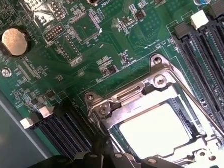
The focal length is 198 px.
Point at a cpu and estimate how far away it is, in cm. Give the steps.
Position in the image: (152, 129)
Endpoints: (132, 148), (178, 117)
Span in pixels = sqrt((178 - 132)**2 + (148 - 117)**2) = 55 px
Real span ~ 4.2 cm
Depth = focal length * real span / span in pixels = 198 * 4.2 / 55 = 15.1 cm
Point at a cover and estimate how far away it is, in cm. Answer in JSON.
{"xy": [145, 96], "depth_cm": 13.9}
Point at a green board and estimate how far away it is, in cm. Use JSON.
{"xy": [89, 39], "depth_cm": 13.7}
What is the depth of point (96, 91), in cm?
15.1
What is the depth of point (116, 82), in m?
0.146
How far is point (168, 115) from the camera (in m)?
0.142
